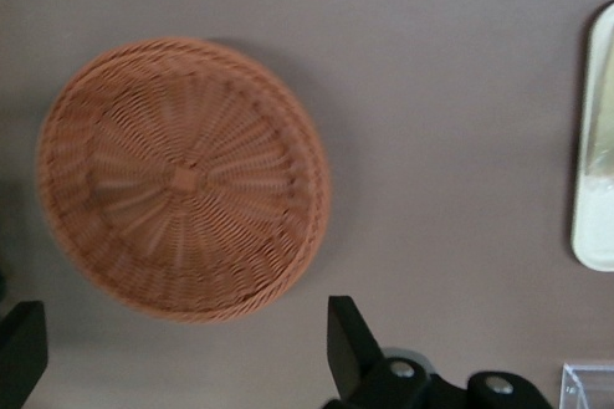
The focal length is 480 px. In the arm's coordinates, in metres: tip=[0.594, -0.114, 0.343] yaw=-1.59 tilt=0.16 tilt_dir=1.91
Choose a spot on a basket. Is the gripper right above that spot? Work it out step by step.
Basket: at (184, 179)
Going straight down, the gripper lands at: (283, 128)
Error right in the image ~ -0.106 m
Error up in the image ~ -0.063 m
Image right, in the arm's axes = (cos(yaw), sin(yaw)) = (cos(-1.59), sin(-1.59)) = (-0.019, -1.000)
Image up, in the arm's axes = (-sin(yaw), cos(yaw)) = (1.000, -0.019)
Move = error right * image right + error up * image up = -0.106 * (-0.019, -1.000) + (-0.063) * (1.000, -0.019) = (-0.061, 0.107) m
Goal = tip + move = (0.594, -0.114) + (-0.061, 0.107) = (0.533, -0.007) m
Distance to move = sqrt((-0.061)**2 + 0.107**2) = 0.123 m
Lined up (within 0.02 m)? 0.123 >= 0.02, so no
